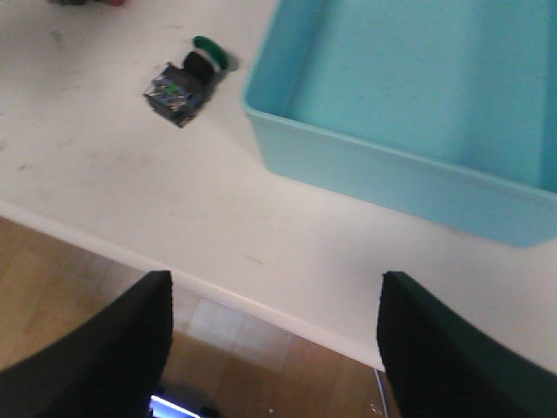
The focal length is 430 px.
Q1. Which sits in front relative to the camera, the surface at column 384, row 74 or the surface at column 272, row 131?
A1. surface at column 272, row 131

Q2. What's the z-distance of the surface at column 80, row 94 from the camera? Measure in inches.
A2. 15.5

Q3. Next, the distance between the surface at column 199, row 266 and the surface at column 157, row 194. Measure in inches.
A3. 2.8

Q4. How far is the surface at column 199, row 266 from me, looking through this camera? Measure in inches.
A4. 13.2

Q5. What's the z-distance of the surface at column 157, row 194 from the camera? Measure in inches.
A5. 14.1

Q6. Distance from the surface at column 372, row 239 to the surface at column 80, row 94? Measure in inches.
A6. 11.4

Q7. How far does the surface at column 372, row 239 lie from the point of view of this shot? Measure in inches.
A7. 13.5

